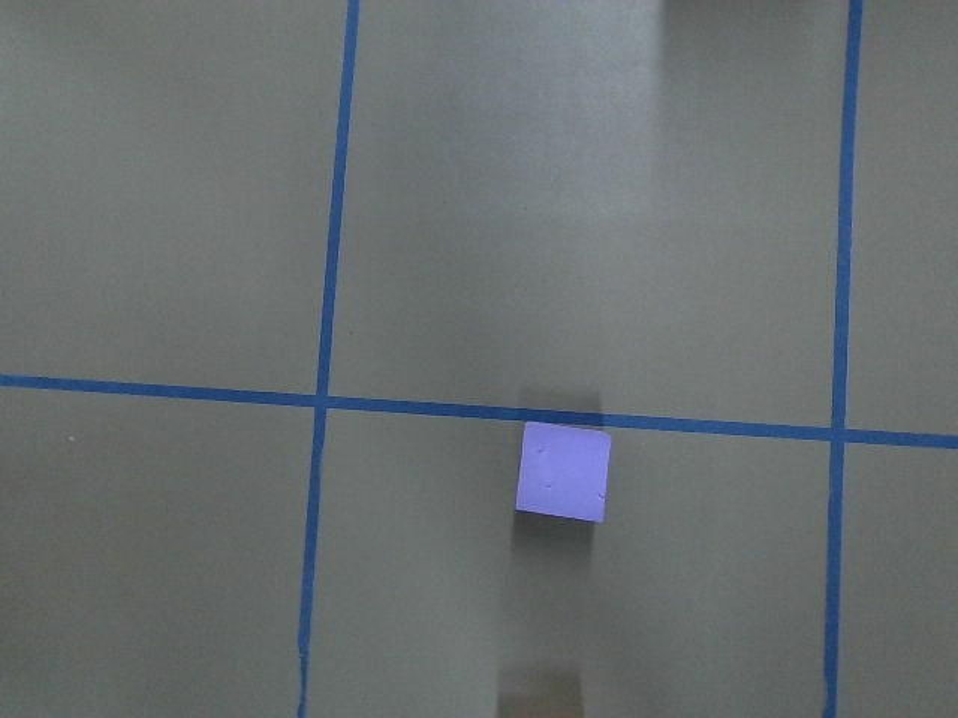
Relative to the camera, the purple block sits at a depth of 47.7 centimetres.
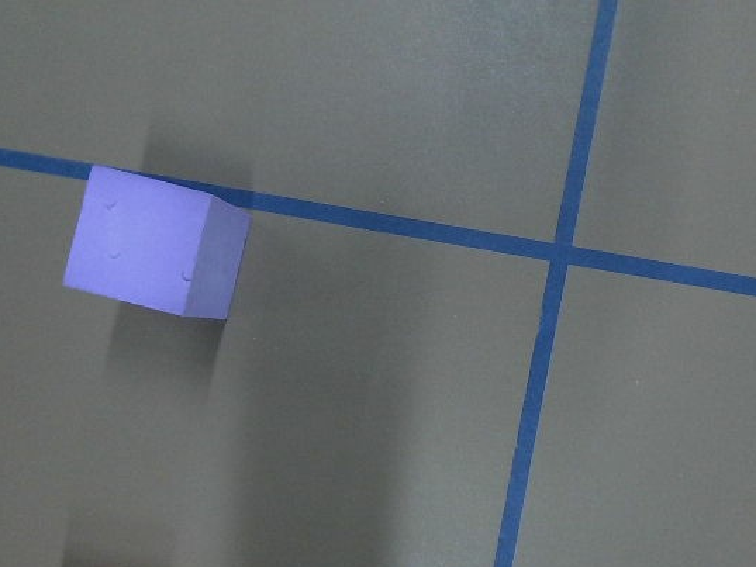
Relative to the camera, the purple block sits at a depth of 30.7 centimetres.
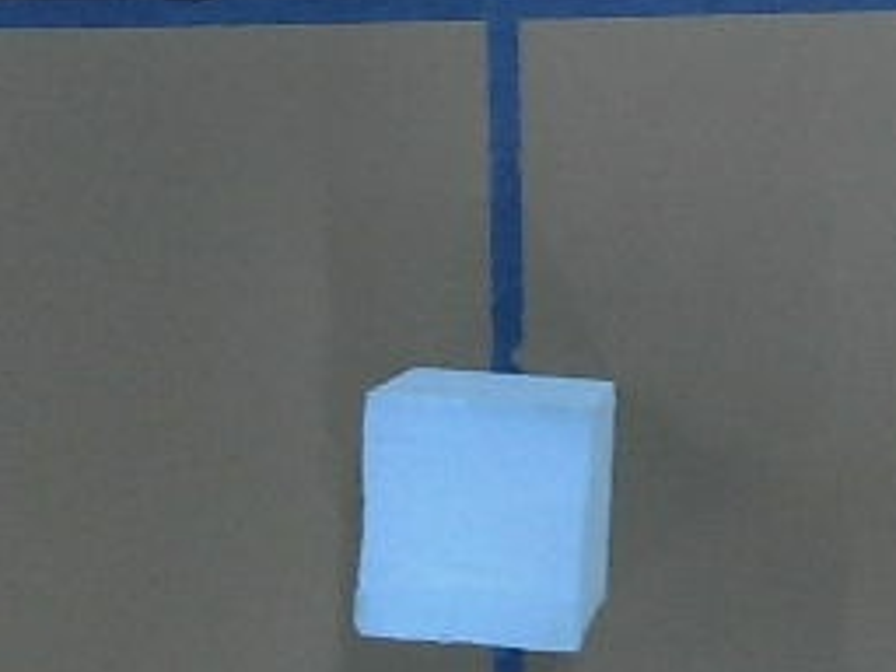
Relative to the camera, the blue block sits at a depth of 40.8 centimetres.
